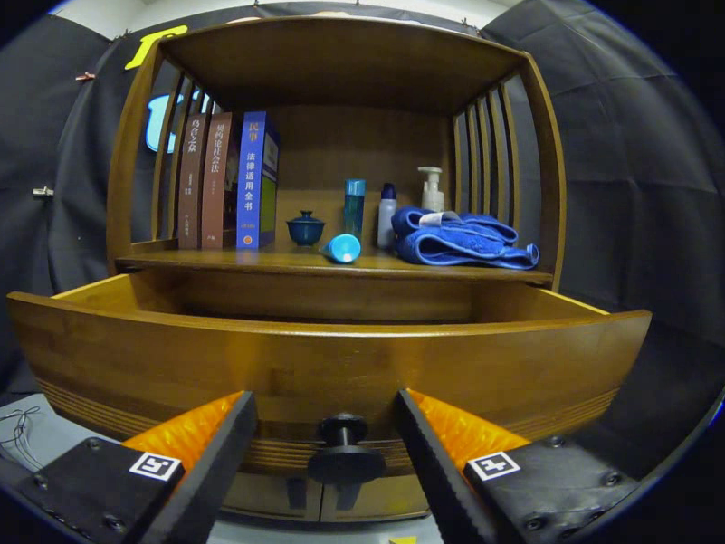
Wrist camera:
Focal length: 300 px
**Question:** I need to know: is the small dark blue lidded bowl nearer the camera than the point at (532, 304) is? True or false?
**Answer:** False

**Question:** Which is the more distant of the point at (314, 258) and the point at (359, 348)? Reply in plain English.
**Answer:** The point at (314, 258), by depth.

